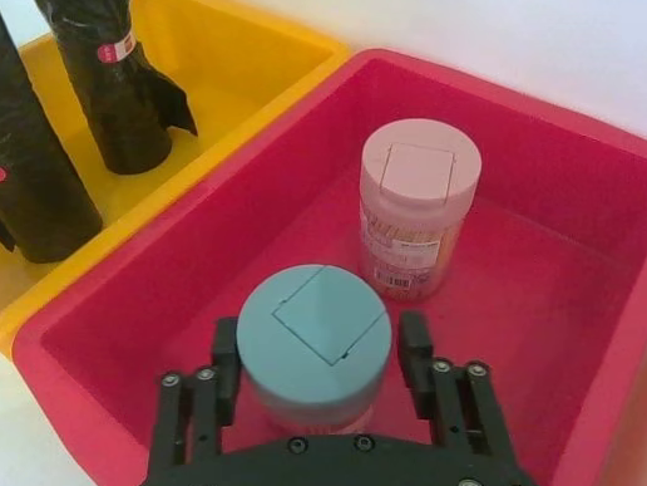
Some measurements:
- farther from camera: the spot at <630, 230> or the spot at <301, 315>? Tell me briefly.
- The spot at <630, 230>, it's more distant.
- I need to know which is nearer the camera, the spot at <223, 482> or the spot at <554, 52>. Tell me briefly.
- The spot at <223, 482> is the nearer one.
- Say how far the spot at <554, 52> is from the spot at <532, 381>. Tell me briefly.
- About 6.1 in, straight-line.
